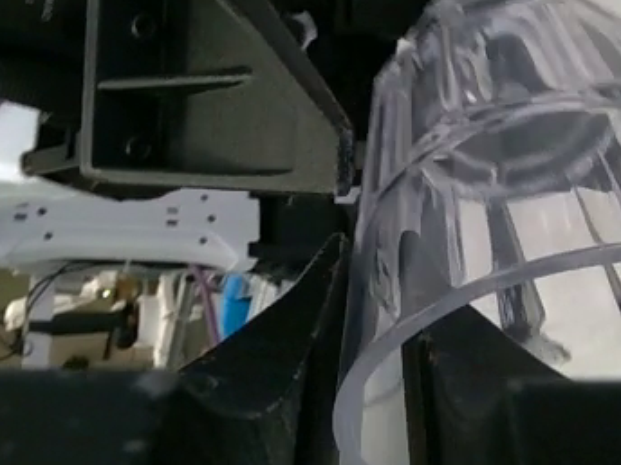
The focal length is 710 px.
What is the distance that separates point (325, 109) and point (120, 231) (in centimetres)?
42.7

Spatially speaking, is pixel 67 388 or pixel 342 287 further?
pixel 342 287

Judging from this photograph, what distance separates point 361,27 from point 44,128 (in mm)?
193

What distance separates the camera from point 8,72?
24.8 cm

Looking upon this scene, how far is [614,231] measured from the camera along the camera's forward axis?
0.086 meters

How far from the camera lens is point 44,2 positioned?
0.239 metres

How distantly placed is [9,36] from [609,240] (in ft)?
0.697

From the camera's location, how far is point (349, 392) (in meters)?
0.101

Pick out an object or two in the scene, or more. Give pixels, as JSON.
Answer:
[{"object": "cup", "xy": [600, 199]}]

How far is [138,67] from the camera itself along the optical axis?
17.5 centimetres

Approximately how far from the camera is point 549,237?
86 millimetres

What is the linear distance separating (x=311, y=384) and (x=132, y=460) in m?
0.043

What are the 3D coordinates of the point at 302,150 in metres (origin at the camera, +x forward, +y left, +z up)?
(0.130, 0.001, 0.015)

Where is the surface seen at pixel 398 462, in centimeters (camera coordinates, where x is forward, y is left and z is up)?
(12.2, -1.5, -3.8)

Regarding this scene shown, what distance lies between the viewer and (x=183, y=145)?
164 mm

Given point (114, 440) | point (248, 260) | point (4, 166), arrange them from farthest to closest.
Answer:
point (248, 260)
point (4, 166)
point (114, 440)

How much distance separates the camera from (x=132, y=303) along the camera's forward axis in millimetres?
1708

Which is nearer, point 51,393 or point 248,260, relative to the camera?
point 51,393
